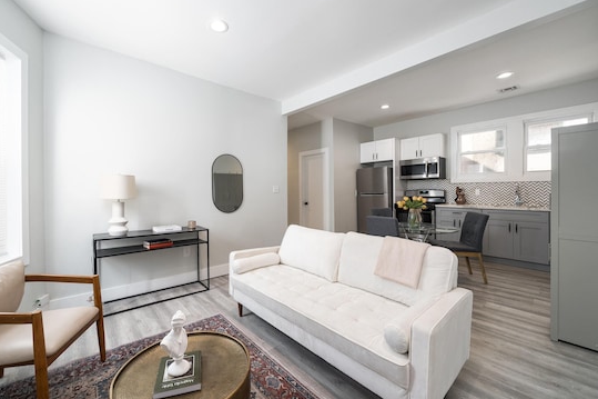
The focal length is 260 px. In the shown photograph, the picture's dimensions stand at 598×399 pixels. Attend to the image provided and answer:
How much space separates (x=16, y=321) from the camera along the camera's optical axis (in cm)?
116

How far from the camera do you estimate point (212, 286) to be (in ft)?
10.5

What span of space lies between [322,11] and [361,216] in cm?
418

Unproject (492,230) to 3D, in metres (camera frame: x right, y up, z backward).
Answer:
(3.02, -0.47, -4.31)

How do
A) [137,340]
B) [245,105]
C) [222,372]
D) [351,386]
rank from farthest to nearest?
[245,105], [137,340], [351,386], [222,372]

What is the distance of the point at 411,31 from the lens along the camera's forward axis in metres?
2.46

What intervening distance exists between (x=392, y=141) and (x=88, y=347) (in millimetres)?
5445

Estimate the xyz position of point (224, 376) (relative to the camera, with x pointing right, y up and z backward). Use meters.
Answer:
(-0.33, -0.77, -1.12)

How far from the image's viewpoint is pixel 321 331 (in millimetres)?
1584

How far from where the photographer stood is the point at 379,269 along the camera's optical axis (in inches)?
77.2

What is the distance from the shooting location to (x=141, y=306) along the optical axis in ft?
8.47

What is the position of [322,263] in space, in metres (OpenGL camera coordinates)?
(0.20, -0.58, -2.36)

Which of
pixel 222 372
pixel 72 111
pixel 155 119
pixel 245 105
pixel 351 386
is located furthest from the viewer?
pixel 245 105

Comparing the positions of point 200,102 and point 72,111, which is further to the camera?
point 200,102

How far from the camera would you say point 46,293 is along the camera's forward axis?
7.56 feet

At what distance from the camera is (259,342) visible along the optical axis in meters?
2.03

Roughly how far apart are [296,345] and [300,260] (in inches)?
29.2

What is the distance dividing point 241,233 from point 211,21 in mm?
2680

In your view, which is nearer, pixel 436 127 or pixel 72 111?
pixel 72 111

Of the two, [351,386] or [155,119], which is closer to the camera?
[351,386]

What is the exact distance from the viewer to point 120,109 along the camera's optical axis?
2678 mm

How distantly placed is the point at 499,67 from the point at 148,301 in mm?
4952

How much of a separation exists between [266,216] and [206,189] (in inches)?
43.8
